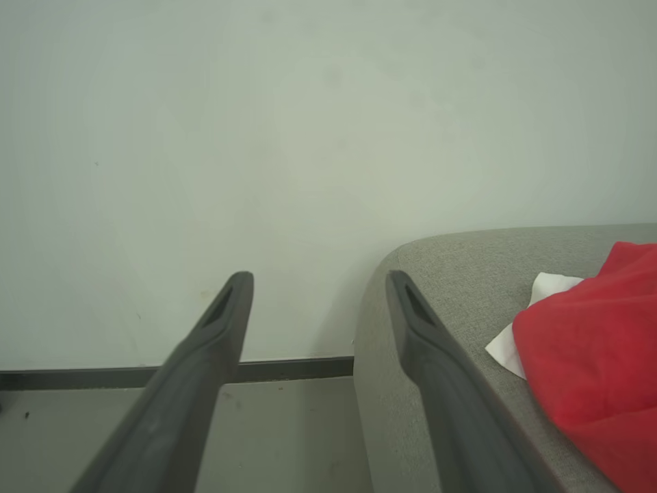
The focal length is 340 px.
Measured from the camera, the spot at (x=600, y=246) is 353 mm away.
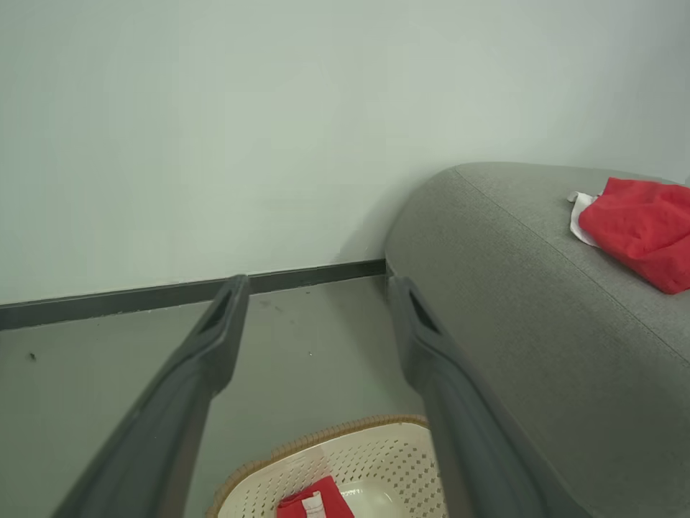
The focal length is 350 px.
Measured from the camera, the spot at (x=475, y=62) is 572 mm away.
